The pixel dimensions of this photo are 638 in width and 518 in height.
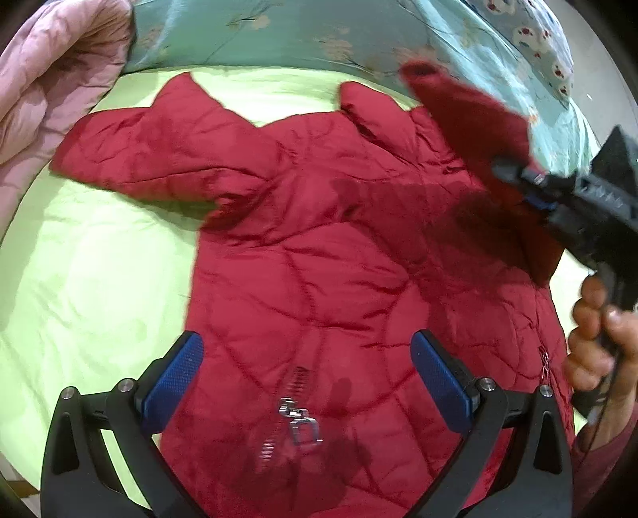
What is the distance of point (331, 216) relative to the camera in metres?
0.205

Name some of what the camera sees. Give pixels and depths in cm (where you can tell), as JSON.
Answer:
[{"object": "pink quilted blanket", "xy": [48, 80]}, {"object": "teal floral duvet", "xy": [278, 36]}, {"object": "red quilted jacket", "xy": [319, 247], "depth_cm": 19.5}, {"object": "lime green bed sheet", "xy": [87, 279]}]

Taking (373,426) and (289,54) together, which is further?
(289,54)

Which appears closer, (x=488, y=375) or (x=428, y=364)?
(x=428, y=364)

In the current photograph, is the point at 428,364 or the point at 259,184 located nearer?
the point at 428,364

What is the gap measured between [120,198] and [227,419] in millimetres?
253

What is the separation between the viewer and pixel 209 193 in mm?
168

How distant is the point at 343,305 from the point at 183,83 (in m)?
0.280

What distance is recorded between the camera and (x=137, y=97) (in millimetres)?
279

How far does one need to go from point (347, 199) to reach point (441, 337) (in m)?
0.153

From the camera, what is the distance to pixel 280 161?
19.4 cm

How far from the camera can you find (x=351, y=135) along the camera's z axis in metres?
0.296

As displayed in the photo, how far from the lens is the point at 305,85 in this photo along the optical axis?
331mm

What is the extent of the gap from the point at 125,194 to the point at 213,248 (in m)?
0.149

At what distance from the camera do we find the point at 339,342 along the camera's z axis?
17.5cm

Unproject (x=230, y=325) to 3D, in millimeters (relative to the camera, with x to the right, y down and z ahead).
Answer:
(-52, 44, 158)

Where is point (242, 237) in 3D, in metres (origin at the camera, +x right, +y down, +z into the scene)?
(-0.050, -0.018, 0.186)

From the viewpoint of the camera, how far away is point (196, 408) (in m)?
0.126
